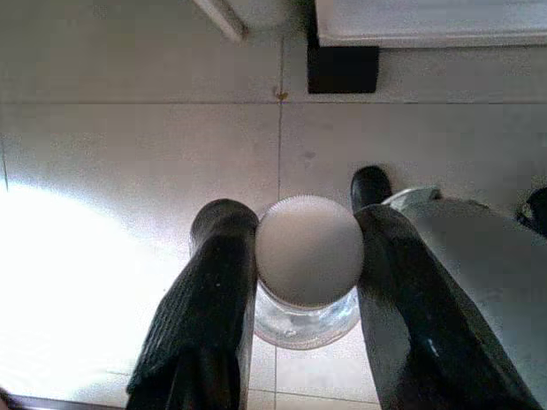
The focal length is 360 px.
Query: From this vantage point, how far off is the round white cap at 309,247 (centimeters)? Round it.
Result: ~9 centimeters
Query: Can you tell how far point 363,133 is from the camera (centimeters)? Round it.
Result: ~60 centimeters
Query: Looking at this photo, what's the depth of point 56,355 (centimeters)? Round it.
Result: ~82 centimeters
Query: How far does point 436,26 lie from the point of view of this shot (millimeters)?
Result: ~480 millimeters
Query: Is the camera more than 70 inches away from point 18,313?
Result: no
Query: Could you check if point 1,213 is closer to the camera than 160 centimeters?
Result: yes
